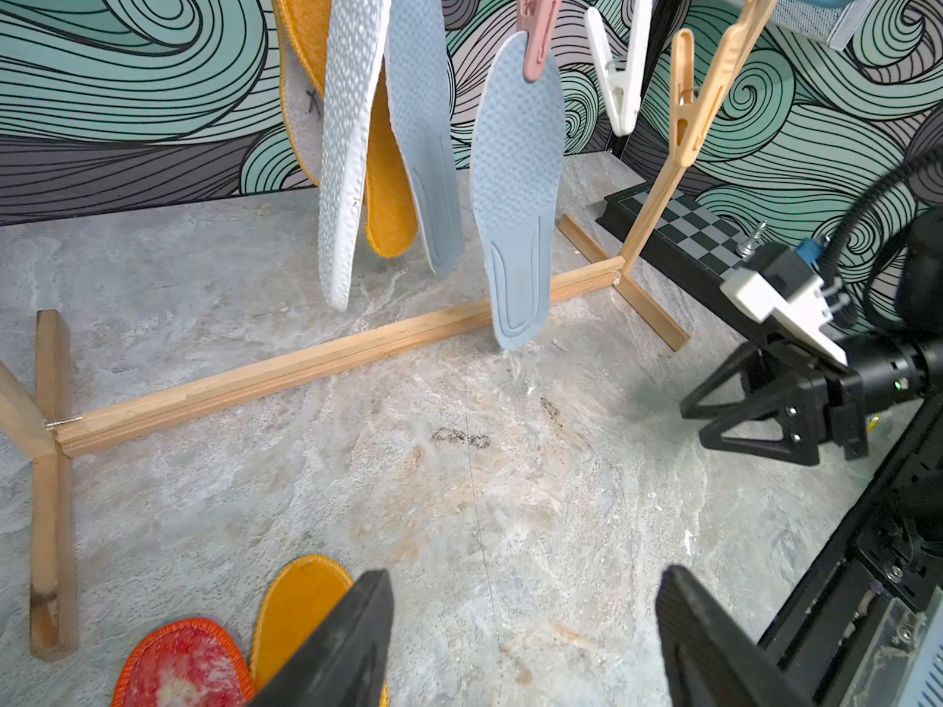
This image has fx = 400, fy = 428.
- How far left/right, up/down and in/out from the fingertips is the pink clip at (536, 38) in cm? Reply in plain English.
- About 1cm right, 14cm up and 22cm forward.
